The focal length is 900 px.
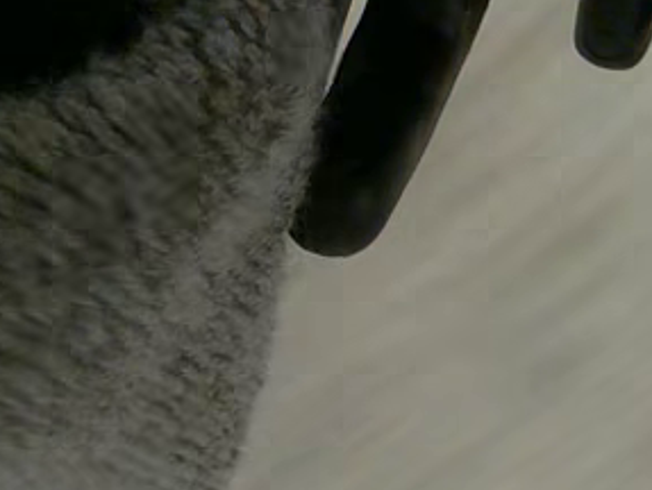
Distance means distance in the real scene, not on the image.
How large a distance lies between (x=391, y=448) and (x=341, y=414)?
0.040 m

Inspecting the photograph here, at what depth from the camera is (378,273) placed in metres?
0.603

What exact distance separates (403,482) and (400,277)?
0.134 meters

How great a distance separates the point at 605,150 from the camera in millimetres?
583

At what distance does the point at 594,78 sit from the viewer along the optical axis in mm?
597

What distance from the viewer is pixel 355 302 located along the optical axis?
602mm

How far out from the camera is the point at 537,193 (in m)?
0.587

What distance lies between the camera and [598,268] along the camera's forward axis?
0.563 m

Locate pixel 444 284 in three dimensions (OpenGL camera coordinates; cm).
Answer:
(7.7, -2.7, -58.8)

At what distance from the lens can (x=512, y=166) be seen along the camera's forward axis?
59.8cm

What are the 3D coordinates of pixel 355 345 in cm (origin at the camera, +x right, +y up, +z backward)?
(2.0, -6.8, -59.4)

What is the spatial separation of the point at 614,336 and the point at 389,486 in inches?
6.66

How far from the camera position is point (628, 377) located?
0.539 m

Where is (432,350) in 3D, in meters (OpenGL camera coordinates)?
(0.069, -0.069, -0.578)

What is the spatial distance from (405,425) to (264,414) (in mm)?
97

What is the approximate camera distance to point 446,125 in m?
0.619
